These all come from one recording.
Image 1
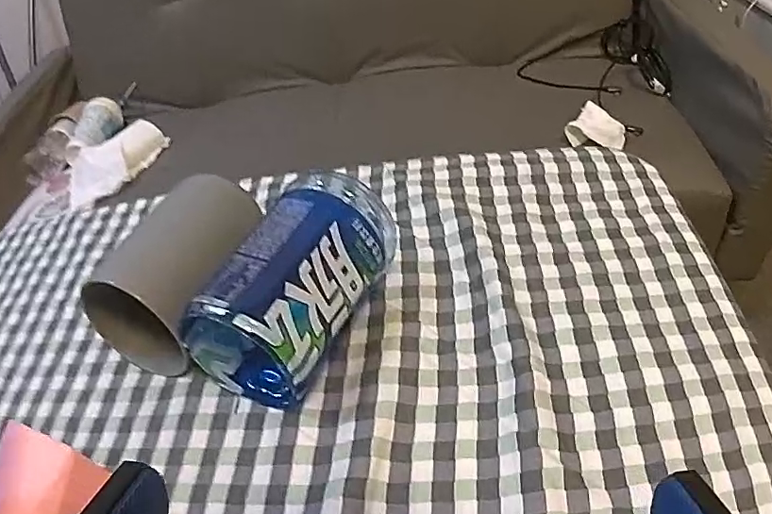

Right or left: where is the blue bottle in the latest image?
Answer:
left
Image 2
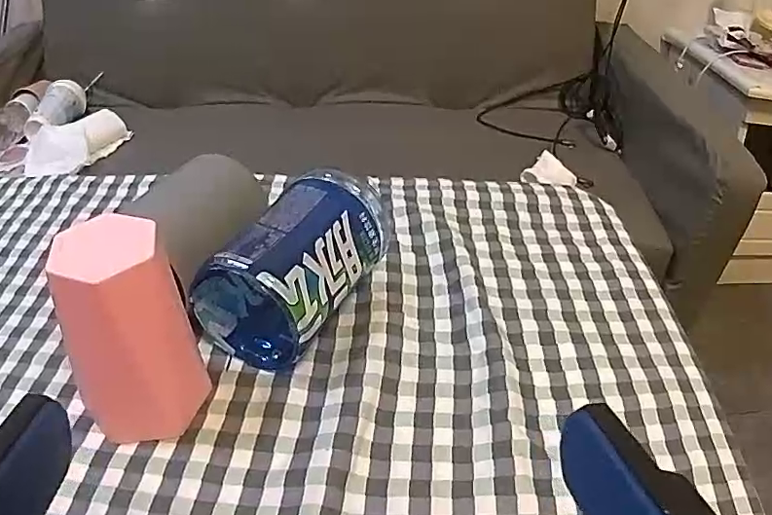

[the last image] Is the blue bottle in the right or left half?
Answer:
left
